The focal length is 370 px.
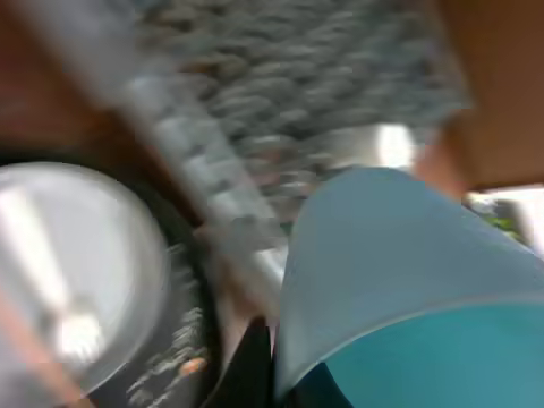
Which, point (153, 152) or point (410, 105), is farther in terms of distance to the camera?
point (410, 105)

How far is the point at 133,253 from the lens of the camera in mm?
343

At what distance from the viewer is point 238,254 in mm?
395

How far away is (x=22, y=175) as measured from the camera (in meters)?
0.295

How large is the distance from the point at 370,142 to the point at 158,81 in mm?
276

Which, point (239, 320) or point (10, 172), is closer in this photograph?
point (10, 172)

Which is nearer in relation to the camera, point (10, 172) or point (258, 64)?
point (10, 172)

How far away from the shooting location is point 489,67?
2.143 feet

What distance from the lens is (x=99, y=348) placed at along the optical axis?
31.7 centimetres

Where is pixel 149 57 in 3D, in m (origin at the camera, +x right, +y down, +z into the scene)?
(-0.120, -0.143, 0.360)

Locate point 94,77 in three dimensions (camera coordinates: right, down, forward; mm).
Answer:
(-163, -116, 340)

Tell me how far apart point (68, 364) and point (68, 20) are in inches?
11.62

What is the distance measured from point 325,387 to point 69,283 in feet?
1.009

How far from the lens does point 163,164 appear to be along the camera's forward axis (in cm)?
37.2

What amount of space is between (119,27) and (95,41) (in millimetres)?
26

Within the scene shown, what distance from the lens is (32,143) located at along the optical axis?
305 mm

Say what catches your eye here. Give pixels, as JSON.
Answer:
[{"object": "cup", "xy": [428, 282]}]

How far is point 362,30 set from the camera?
1.898 ft
